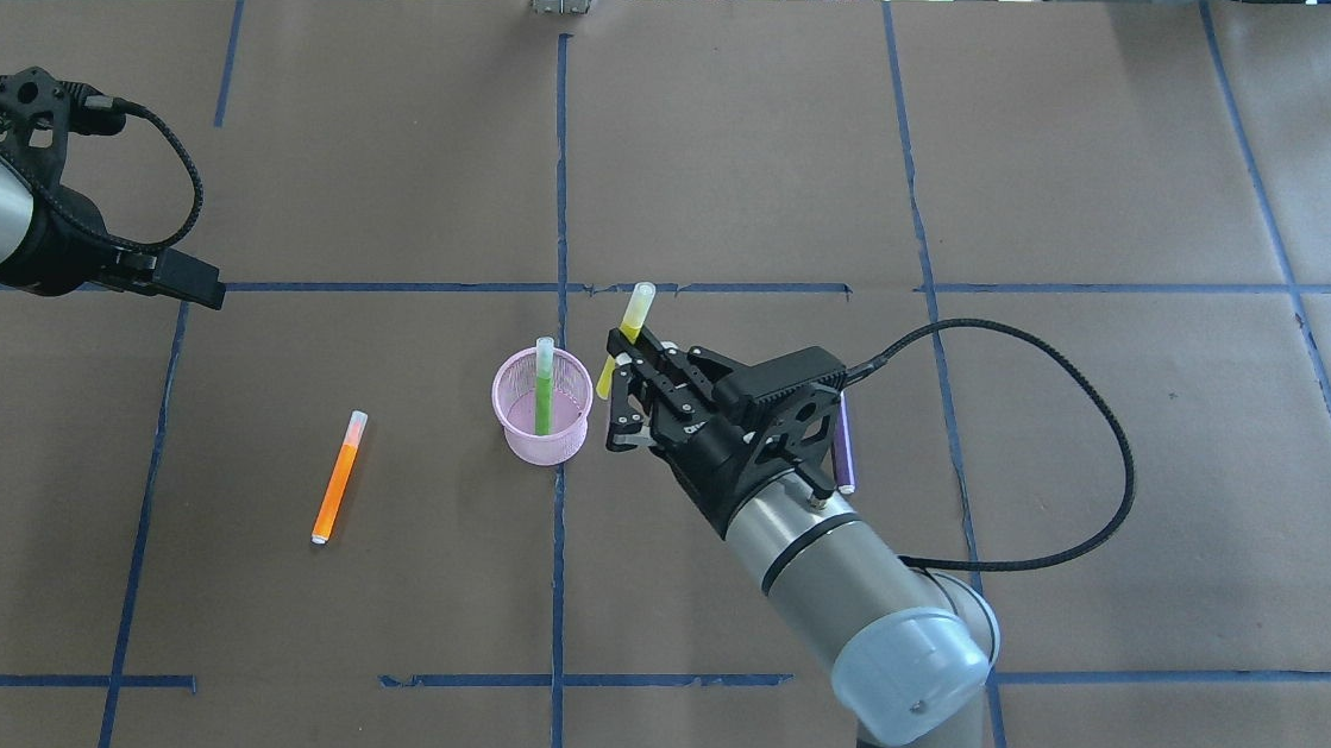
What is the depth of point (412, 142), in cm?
96.6
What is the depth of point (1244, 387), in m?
0.865
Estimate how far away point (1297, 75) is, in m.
1.014
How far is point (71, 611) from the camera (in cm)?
77.5
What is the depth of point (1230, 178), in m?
0.953
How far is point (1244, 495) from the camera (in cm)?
82.2
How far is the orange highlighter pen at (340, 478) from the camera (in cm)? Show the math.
Edges: (318, 545), (362, 410)
Real size ≈ 13.7 cm
Apparent size = √((362 − 318)² + (545 − 410)²) = 142 px
Focal length ≈ 830 px
Distance from the camera = focal length × real size ÷ apparent size = 830 × 13.7 ÷ 142 = 80.1 cm
